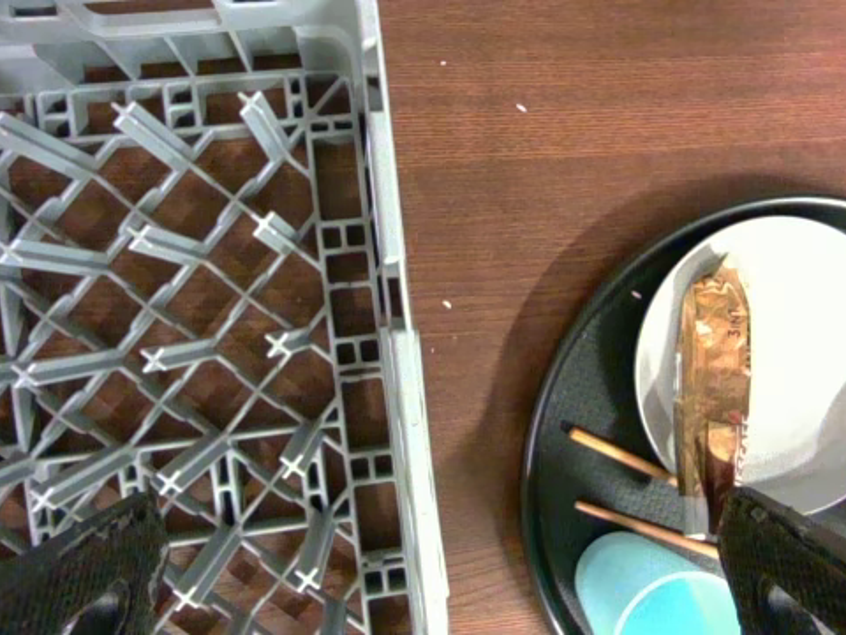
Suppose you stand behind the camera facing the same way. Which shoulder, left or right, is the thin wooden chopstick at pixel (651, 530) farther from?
left
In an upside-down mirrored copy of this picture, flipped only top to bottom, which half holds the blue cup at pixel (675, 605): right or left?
right
